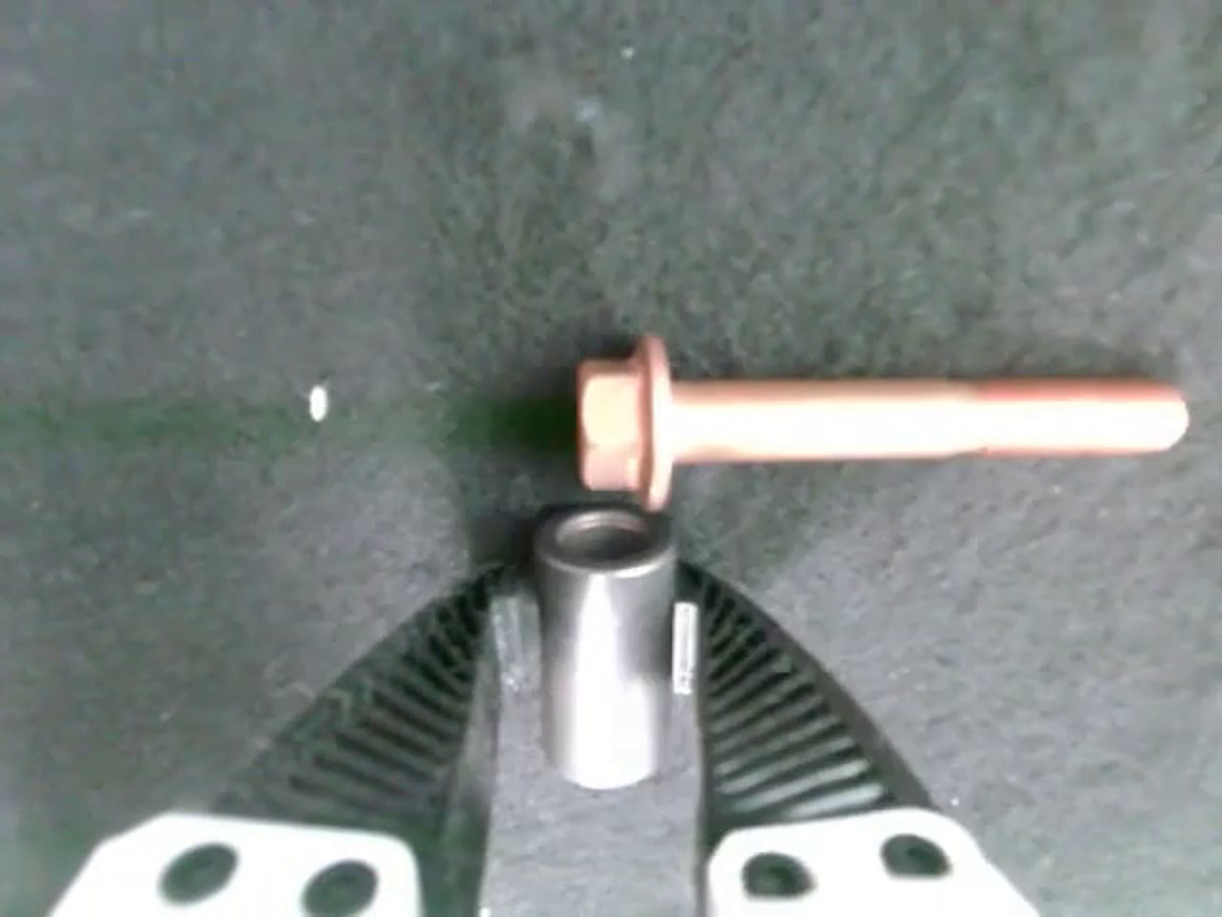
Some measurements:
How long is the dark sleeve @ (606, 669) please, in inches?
1.7in end to end.

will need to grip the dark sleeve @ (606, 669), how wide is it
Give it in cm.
Around 1.9cm across.

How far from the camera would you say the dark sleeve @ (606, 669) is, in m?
It's 0.121m away.

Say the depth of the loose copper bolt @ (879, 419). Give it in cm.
Looks like 12.5cm.

